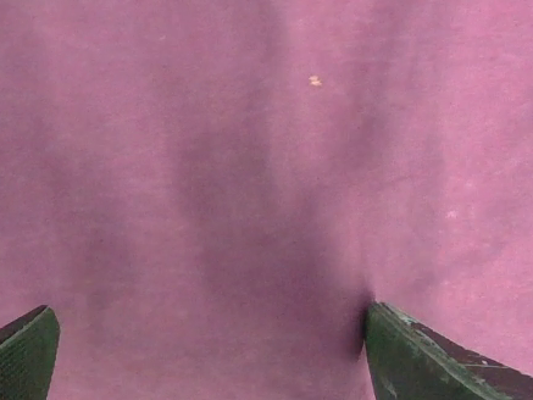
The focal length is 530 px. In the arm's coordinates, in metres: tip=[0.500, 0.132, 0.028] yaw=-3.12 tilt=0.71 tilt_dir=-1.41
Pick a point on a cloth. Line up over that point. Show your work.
Cloth: at (203, 148)
Where the gripper would land: (207, 308)
Offset right in the image ≈ -0.002 m
Offset up in the image ≈ 0.047 m
Image right, in the arm's axes = (cos(yaw), sin(yaw)) = (cos(-3.12), sin(-3.12)) = (-1.000, -0.022)
Image up, in the arm's axes = (-sin(yaw), cos(yaw)) = (0.022, -1.000)
Move = offset right × image right + offset up × image up = -0.002 × (-1.000, -0.022) + 0.047 × (0.022, -1.000) = (0.003, -0.047) m
New position = tip + move = (0.500, 0.132) + (0.003, -0.047) = (0.503, 0.085) m
Length of the move = √(0.003² + (-0.047)²) = 0.047 m
Lined up already (within 0.02 m)? 0.047 ≥ 0.02, so no
